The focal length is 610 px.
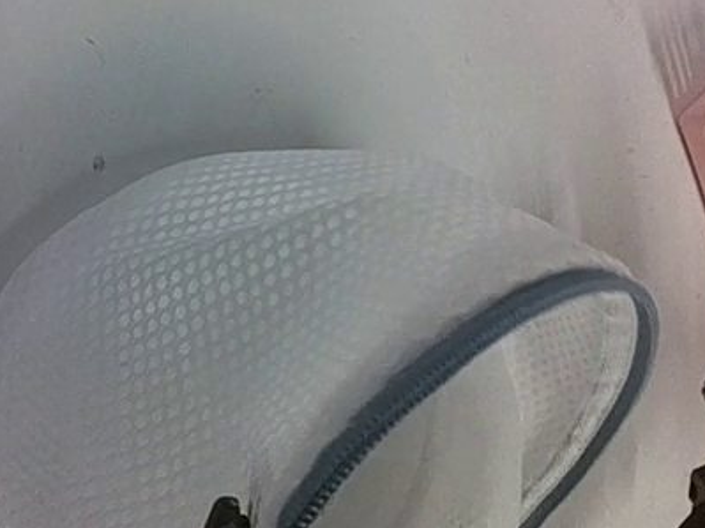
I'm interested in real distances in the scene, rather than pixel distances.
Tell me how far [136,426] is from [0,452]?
45 mm

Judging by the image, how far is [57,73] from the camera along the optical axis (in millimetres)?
172

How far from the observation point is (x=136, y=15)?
0.608 ft

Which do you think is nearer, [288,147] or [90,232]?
[90,232]

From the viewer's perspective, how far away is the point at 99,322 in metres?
0.165

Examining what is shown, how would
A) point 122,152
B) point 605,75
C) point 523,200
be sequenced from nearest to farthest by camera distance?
point 122,152
point 523,200
point 605,75

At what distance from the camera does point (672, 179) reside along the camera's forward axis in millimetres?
326

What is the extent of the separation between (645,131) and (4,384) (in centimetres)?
33.4

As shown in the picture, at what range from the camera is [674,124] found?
13.07 inches

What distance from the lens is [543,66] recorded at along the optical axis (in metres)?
0.276

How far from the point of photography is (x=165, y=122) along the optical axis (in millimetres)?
189

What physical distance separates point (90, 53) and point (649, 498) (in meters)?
0.355

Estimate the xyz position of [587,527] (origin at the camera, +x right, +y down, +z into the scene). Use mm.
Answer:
(124, 136, 279)

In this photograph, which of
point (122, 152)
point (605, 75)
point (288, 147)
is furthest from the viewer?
point (605, 75)

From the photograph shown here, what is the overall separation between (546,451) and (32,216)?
0.640 feet

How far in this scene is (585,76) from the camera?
292 mm

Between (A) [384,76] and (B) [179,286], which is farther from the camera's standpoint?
(A) [384,76]

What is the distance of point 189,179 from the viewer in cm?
18.1

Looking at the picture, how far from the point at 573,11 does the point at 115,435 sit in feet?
0.968

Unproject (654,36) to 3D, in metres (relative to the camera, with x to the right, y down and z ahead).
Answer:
(0.196, -0.137, 0.332)

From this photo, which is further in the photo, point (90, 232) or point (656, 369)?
point (656, 369)

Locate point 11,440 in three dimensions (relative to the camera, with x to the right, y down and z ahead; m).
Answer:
(-0.100, 0.055, 0.156)

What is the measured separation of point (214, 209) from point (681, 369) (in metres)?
0.290
